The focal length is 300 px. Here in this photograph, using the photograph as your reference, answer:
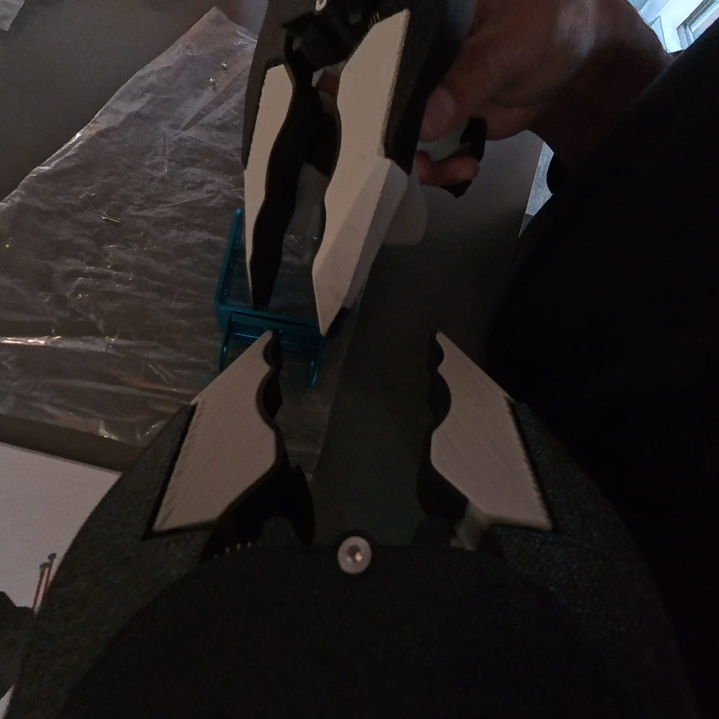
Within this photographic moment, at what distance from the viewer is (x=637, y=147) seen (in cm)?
14.1

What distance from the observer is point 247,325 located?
14.2 cm

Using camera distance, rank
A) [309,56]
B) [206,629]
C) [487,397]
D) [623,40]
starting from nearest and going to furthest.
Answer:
1. [206,629]
2. [487,397]
3. [309,56]
4. [623,40]

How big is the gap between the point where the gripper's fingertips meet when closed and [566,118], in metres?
0.170

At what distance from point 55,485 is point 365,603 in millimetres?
135

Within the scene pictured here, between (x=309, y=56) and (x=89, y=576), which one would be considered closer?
(x=89, y=576)

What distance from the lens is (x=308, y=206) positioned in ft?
0.497

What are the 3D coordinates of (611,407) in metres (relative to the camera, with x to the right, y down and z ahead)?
(0.119, 0.023, 0.142)

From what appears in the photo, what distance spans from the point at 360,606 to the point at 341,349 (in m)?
0.136

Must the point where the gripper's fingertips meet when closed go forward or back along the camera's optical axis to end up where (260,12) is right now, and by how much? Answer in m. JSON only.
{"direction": "forward", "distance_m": 0.102}

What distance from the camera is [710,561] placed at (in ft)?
0.352

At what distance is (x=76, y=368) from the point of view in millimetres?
129

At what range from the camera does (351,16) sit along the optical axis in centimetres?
10.2

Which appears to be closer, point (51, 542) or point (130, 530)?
point (130, 530)

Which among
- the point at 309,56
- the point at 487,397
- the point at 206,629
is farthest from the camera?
the point at 309,56

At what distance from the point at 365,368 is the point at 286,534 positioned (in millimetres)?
122

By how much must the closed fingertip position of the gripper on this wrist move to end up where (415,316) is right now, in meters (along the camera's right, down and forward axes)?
(0.037, -0.014, 0.047)

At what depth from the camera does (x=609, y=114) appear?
167 millimetres

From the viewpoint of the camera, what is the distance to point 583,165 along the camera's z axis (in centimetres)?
16.7

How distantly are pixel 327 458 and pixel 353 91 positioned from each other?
0.486 ft

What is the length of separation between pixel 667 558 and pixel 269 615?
157mm

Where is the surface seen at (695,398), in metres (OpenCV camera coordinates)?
(0.128, 0.015, 0.115)

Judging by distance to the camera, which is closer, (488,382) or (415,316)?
(488,382)

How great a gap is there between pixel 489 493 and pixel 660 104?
191 millimetres

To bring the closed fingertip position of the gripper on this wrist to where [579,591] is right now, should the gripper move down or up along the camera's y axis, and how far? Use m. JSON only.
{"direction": "down", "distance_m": 0.053}

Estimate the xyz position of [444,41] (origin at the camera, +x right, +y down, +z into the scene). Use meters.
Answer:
(0.024, -0.090, 0.085)

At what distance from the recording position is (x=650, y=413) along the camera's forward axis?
12.8 cm
